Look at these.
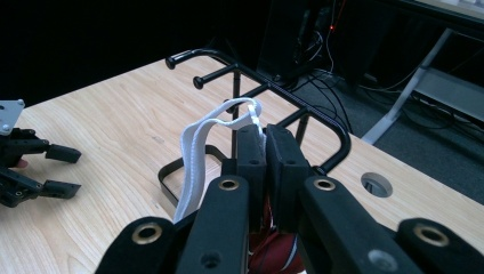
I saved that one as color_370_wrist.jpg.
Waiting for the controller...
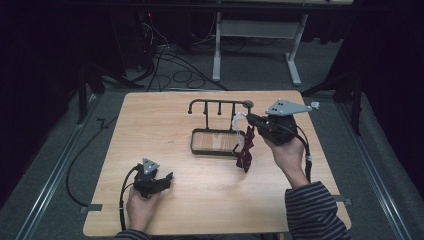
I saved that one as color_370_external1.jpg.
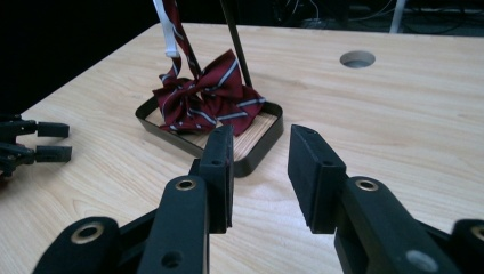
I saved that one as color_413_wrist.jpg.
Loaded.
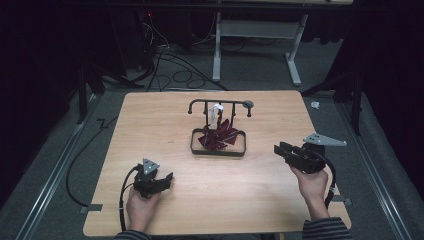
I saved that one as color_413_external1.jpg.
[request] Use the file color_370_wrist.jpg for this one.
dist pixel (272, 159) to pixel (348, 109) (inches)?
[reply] Around 70.0 in.
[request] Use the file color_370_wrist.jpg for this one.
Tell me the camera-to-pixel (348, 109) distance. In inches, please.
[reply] Around 66.9 in.
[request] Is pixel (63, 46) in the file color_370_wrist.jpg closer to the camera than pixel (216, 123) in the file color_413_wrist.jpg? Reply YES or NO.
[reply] NO.
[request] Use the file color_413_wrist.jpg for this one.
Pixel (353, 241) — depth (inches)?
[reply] Around 2.7 in.
